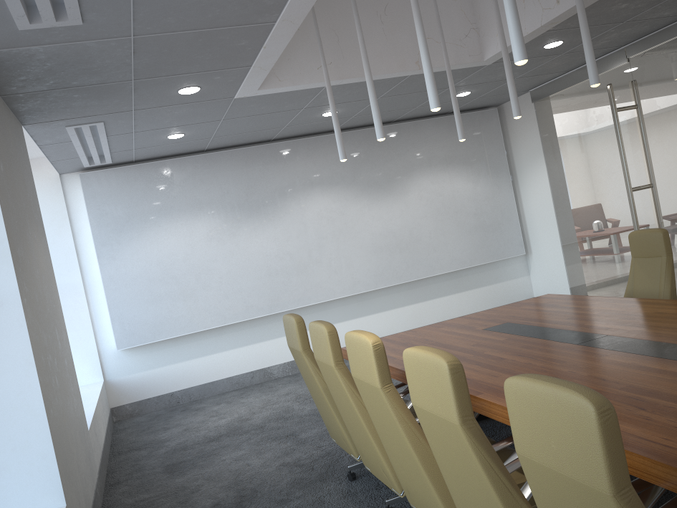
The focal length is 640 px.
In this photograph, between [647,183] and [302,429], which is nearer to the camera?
[302,429]

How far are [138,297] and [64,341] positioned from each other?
10.6ft

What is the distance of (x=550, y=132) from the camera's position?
31.5ft

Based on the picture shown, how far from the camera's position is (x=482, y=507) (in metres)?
2.60

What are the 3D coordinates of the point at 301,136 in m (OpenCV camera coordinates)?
(-0.57, -1.79, 9.69)

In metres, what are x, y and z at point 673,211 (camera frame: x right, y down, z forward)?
(4.06, -0.52, 7.78)

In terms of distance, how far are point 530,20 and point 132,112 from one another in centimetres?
398

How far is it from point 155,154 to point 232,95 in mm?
2747

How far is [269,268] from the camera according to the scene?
9.31 metres

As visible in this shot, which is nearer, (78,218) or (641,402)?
(641,402)

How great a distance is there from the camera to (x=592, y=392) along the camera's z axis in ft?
5.57

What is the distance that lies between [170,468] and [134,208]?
12.8 ft

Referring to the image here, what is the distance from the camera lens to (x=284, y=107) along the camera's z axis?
737cm

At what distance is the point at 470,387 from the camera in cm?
377

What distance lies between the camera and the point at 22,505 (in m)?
3.92

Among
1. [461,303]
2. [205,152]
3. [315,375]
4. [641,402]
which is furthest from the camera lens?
[461,303]

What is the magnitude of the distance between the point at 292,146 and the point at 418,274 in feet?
9.14

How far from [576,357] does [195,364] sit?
20.8ft

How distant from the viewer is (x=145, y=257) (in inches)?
346

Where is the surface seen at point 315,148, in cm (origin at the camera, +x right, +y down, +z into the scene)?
(-35, -159, 958)

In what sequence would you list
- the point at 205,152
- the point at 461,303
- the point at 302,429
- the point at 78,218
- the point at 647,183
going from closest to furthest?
the point at 302,429 < the point at 647,183 < the point at 78,218 < the point at 205,152 < the point at 461,303

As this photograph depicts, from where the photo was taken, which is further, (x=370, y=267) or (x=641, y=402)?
(x=370, y=267)

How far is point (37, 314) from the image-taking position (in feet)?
14.6
